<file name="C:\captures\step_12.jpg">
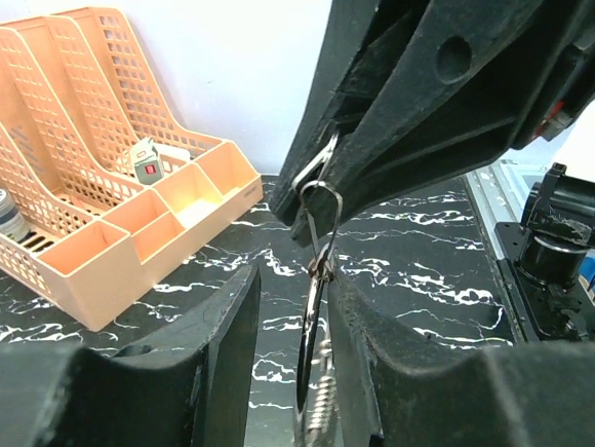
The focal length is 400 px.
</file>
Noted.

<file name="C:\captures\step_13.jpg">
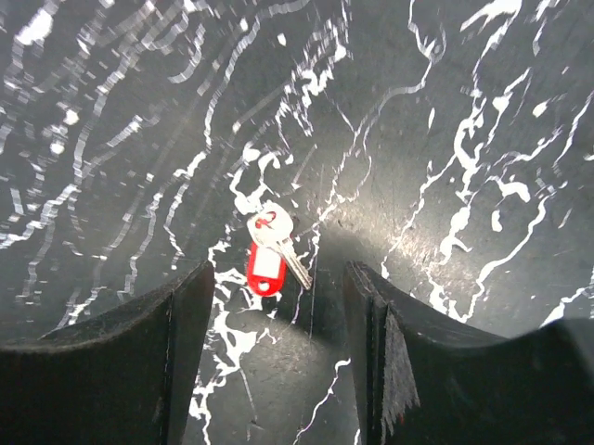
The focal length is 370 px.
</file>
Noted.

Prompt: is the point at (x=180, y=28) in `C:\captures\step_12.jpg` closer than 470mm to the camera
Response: No.

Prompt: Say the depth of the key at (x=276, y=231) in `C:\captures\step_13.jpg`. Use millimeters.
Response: Approx. 216mm.

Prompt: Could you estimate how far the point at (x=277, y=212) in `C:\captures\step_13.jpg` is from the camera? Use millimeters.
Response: Approx. 216mm.

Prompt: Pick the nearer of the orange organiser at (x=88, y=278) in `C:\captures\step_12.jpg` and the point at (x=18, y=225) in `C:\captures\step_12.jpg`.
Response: The orange organiser at (x=88, y=278) in `C:\captures\step_12.jpg`.

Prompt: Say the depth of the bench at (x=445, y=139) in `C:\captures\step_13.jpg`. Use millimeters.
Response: Approx. 208mm.

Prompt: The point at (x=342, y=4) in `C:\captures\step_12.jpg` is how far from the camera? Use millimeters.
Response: Approx. 102mm.

